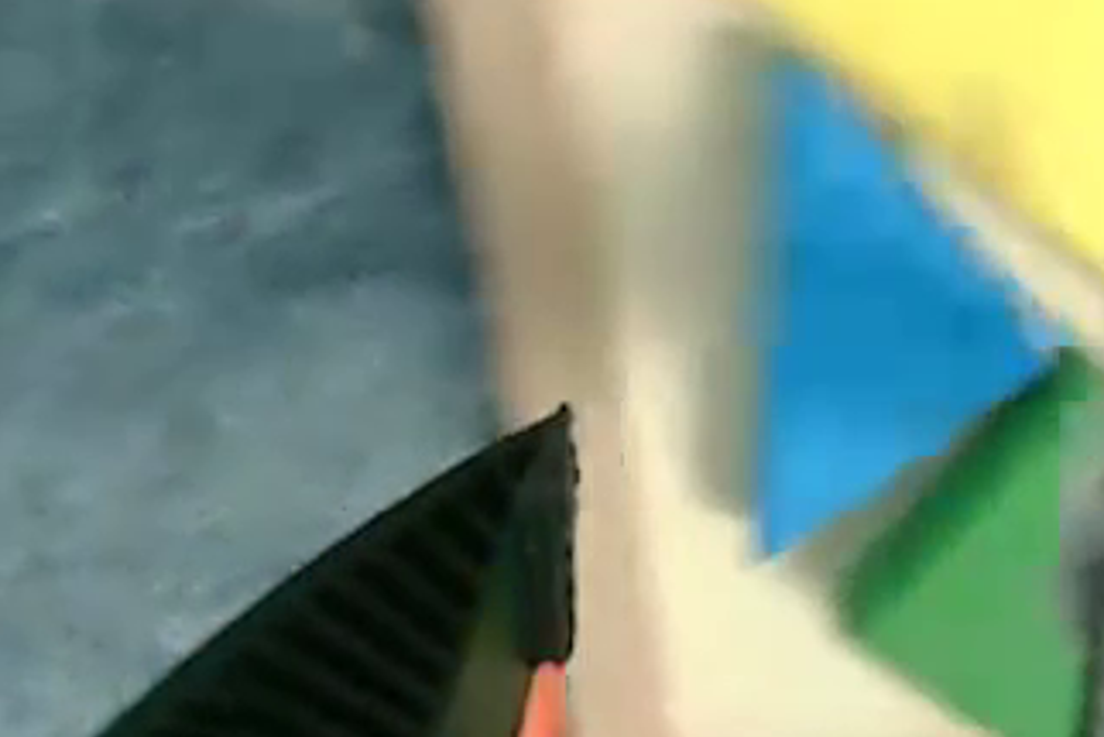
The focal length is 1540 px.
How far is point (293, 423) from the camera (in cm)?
15.1
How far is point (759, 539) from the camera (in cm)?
14.3
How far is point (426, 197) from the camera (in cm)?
14.1
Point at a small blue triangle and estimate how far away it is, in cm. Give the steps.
Location: (900, 337)
Endpoints: (765, 307), (1029, 317)
Apparent size = √((1029 - 765)² + (317 - 307)²) = 264 px
Actual size ≈ 2.3 cm
Distance = focal length · actual size / apparent size = 1540 · 2.3 / 264 = 13.4 cm
